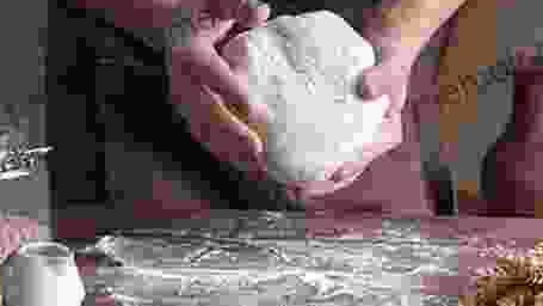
**Could a parallel gripper set to 0.4 m close around the bread dough @ (310, 93)? Yes or no?**
yes

**Range to the clay pitcher?**
2.88 m

**What distance separates the bread dough @ (310, 93) from the camera?**
2.59 m

